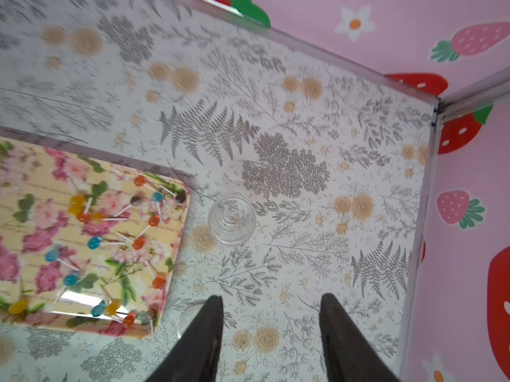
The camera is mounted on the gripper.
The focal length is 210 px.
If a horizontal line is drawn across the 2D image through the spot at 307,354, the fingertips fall above it.
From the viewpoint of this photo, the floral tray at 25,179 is 29.5 cm away.
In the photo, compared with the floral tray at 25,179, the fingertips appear lower.
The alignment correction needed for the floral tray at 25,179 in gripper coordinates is 34.0 cm left and 3.5 cm down.
